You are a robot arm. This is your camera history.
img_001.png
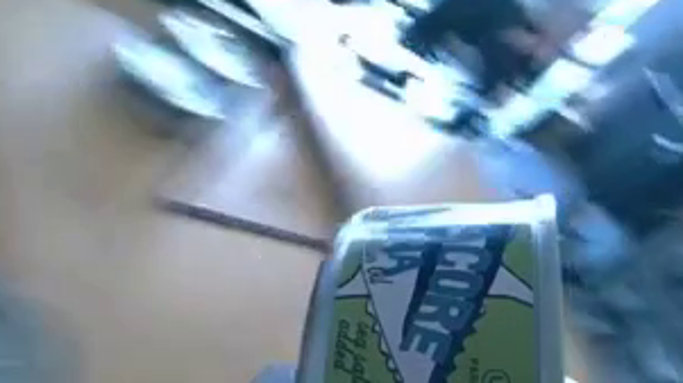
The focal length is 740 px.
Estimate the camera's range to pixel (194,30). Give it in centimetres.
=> 64.5 centimeters
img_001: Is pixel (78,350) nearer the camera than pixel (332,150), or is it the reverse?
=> Pixel (78,350)
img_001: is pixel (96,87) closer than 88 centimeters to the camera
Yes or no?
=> Yes
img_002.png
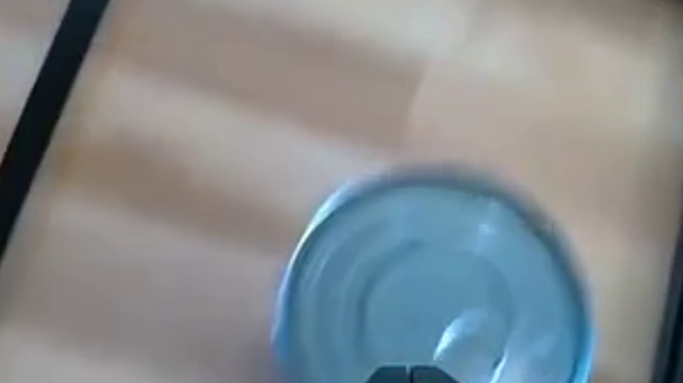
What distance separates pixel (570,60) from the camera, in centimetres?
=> 26.4 centimeters
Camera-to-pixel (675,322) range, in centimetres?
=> 23.5 centimeters
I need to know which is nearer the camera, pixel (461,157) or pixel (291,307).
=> Pixel (291,307)
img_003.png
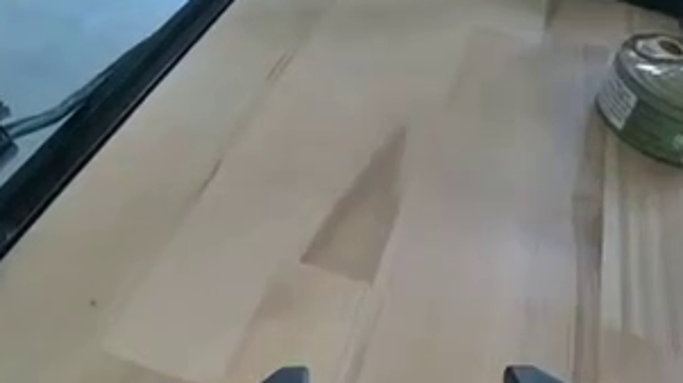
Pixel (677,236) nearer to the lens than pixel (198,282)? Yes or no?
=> No
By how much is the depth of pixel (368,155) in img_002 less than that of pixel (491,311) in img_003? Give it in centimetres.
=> 5.2 centimeters
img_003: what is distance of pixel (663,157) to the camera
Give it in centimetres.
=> 39.6 centimeters
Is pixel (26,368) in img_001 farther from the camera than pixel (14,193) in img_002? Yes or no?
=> Yes
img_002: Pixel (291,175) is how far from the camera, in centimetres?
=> 23.4 centimeters
